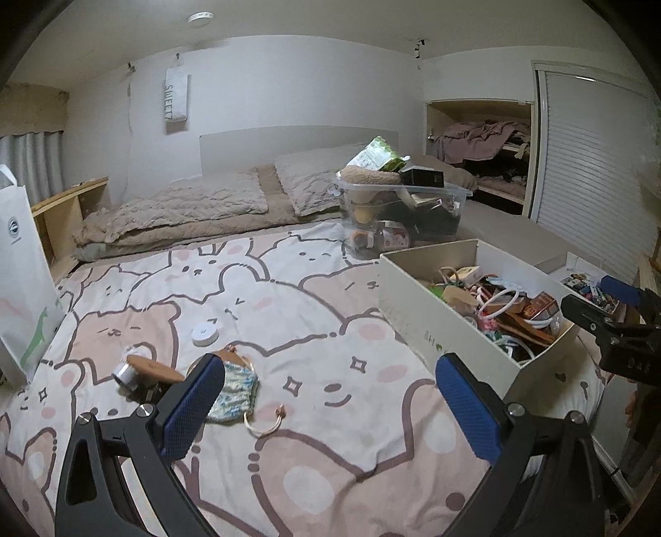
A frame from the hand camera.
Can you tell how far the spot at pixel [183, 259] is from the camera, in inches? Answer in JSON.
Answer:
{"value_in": 26.8}
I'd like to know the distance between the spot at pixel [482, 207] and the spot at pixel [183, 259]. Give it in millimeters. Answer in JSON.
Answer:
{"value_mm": 1365}
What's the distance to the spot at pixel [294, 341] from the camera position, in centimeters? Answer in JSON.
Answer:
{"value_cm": 40.8}
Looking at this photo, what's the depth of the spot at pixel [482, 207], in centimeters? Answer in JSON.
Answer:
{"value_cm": 111.6}
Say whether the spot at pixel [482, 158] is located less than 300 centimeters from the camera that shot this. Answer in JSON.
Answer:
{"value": true}
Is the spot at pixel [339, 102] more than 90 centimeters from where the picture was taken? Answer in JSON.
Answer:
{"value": true}
